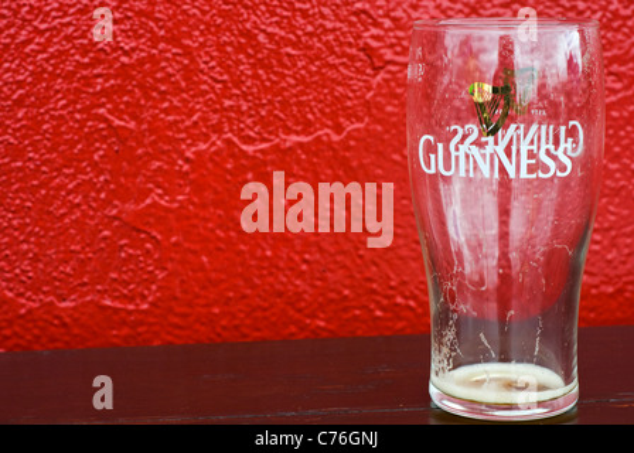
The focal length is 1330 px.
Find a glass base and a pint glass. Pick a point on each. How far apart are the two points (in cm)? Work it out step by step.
Glass base: pixel (503, 392), depth ≈ 54.8 cm
Pint glass: pixel (504, 203), depth ≈ 53.0 cm
Offset in the image plane ≈ 7.8 cm
Depth offset = 54.8 - 53.0 = 1.8 cm
Total distance = √(offset in the image plane² + depth offset²) = √(7.8² + 1.8²) = 8.0 cm
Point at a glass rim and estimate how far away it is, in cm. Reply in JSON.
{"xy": [501, 23], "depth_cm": 53.3}
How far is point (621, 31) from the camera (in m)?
0.734
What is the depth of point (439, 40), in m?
0.533
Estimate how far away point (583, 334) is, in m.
0.693
